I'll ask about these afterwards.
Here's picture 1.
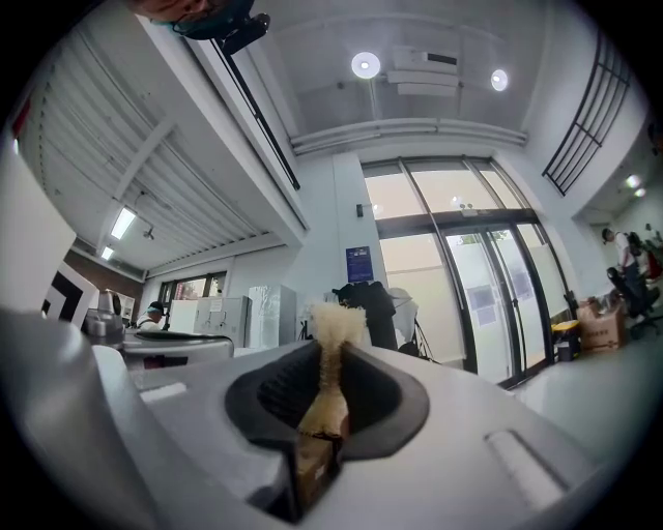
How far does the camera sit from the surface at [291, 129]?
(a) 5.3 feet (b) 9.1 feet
(b)
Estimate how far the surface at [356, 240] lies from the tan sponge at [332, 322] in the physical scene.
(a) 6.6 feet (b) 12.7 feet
(a)
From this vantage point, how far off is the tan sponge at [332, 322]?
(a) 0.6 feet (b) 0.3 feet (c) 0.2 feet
(b)
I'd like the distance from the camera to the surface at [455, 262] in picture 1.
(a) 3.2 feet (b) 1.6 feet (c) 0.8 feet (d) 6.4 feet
(d)
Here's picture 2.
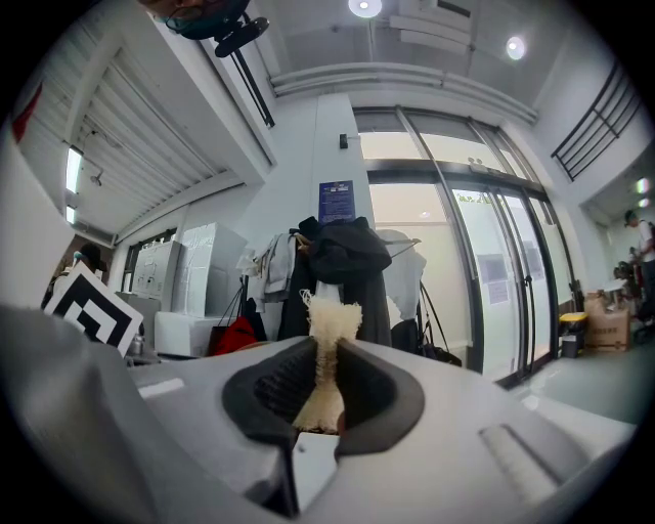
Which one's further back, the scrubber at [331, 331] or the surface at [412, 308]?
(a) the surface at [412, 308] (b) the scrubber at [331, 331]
(a)
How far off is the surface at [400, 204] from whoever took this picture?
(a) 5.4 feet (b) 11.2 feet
(a)
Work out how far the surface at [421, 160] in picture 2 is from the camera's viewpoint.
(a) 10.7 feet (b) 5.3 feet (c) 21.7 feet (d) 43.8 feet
(b)
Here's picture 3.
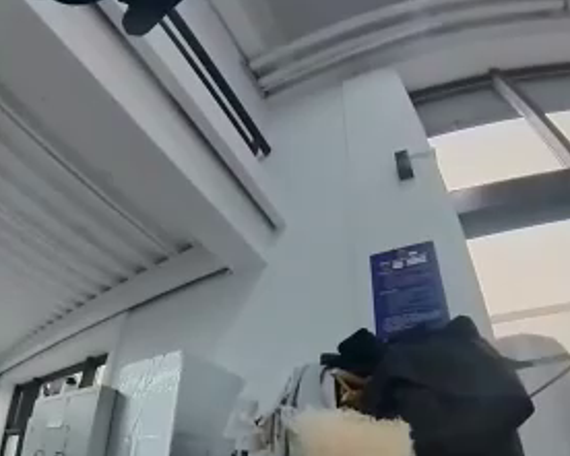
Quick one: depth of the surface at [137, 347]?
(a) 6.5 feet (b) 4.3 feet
(a)
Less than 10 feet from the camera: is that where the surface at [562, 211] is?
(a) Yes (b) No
(a)
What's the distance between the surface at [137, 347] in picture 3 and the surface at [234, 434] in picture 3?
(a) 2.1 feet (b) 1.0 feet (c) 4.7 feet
(c)
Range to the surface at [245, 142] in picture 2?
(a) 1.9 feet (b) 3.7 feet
(b)
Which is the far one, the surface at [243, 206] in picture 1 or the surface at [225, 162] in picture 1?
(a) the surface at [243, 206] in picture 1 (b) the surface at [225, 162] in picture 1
(a)
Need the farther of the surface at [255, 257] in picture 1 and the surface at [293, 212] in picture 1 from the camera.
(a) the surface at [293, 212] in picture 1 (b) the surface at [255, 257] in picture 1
(b)
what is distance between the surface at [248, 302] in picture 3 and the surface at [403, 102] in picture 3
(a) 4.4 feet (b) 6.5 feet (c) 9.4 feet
(b)
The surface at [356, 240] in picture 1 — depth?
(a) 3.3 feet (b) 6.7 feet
(b)
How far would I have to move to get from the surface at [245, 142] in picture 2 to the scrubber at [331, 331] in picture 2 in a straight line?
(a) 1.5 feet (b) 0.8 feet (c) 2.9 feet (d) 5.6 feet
(d)
